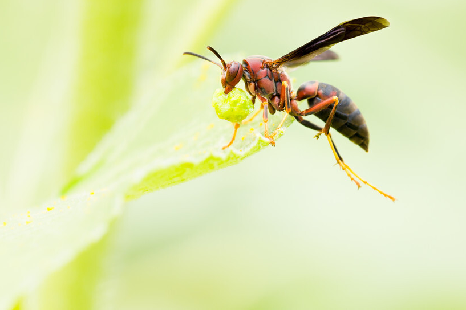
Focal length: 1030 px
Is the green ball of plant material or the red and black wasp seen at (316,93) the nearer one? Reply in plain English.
The green ball of plant material, I think.
